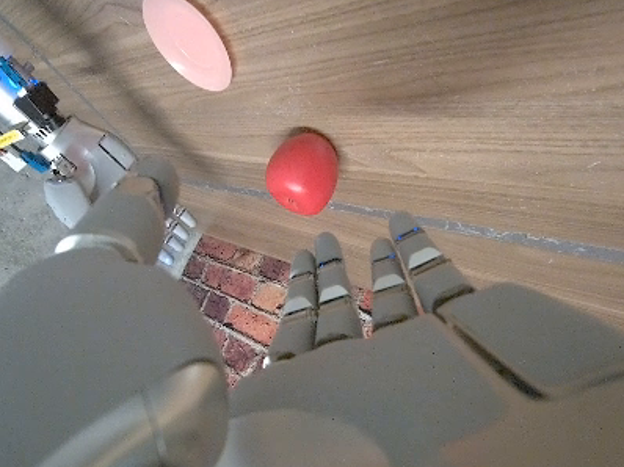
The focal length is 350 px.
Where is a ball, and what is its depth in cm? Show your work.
Pixel: (303, 171)
Endpoints: (271, 157), (336, 185)
Size in the image = sqrt((336 - 271)^2 + (185 - 157)^2) = 71 px
Real size: about 7.1 cm
Distance from the camera = focal length * real size / size in the image = 350 * 7.1 / 71 = 35.0 cm
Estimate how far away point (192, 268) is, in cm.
100.4
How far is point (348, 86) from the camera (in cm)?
29.4
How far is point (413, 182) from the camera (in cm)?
35.2
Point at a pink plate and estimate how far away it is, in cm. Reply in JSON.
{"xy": [187, 38], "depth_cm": 33.6}
